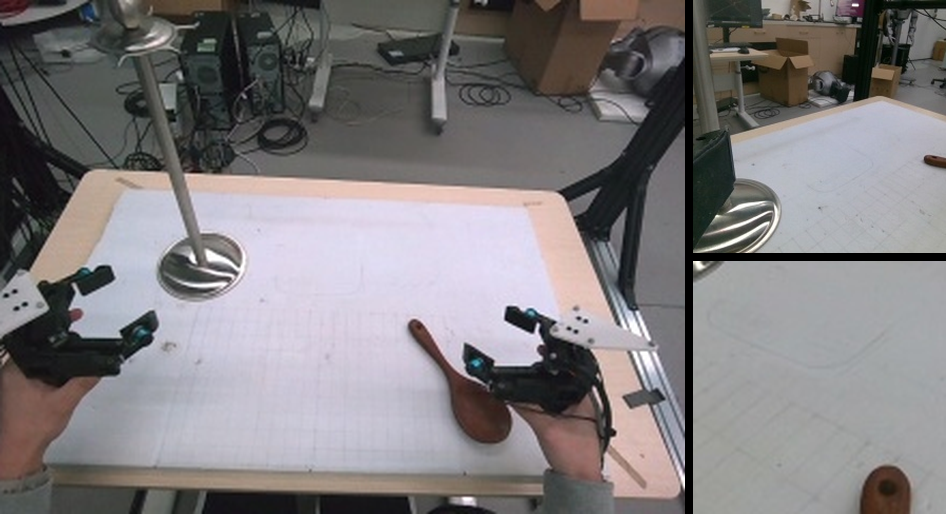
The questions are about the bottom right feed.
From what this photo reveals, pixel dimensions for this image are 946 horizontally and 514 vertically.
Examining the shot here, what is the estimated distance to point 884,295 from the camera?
0.422m

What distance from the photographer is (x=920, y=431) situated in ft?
0.985

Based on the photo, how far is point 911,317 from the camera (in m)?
0.393

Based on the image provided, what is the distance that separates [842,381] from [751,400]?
60 millimetres

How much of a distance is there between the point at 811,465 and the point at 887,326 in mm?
143

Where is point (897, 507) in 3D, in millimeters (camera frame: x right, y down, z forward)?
(35, 55, 246)

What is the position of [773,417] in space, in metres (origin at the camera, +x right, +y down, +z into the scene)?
(-0.029, 0.018, 0.320)

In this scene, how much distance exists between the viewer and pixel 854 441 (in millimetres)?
299

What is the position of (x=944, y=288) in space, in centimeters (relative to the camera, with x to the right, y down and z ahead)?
(9.9, -8.0, 42.2)

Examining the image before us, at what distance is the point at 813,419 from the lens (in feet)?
1.035

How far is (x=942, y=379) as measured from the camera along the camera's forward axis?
33.4 centimetres

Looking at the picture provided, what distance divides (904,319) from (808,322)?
72 millimetres

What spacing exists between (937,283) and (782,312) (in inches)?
5.06

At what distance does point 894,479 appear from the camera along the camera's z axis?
0.258 metres

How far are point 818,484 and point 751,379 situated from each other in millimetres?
104

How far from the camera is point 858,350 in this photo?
36.7 centimetres

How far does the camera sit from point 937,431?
11.79 inches
